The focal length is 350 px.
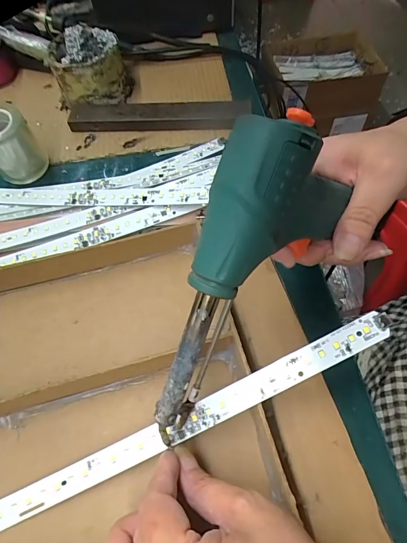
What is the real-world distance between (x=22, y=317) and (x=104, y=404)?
108 millimetres

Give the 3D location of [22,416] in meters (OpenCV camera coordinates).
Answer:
(-0.132, 0.106, 0.253)

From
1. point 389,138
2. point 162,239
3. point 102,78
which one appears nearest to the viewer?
point 389,138

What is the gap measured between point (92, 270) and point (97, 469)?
158 millimetres

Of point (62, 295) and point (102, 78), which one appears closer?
point (62, 295)

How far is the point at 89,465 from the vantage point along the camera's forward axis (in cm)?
22.7

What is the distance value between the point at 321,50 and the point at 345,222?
1.246 meters

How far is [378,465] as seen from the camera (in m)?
0.226

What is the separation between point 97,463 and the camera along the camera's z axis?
226 mm

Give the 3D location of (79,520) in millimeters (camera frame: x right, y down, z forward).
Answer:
(-78, 157, 219)

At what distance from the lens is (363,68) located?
1.111m

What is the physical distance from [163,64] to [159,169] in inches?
7.91

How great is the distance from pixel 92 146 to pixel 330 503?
1.297ft

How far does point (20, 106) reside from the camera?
43.3 centimetres

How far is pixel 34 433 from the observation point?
24.8 cm

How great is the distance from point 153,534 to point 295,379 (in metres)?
0.111

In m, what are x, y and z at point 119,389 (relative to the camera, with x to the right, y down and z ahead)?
(-0.062, 0.088, 0.259)

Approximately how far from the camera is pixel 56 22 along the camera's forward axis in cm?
45.0

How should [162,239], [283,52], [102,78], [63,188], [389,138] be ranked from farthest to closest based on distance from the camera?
[283,52] > [102,78] > [63,188] > [162,239] > [389,138]

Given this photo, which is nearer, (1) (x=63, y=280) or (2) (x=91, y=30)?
(1) (x=63, y=280)

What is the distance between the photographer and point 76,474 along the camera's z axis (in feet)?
0.744

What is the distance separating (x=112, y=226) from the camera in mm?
308
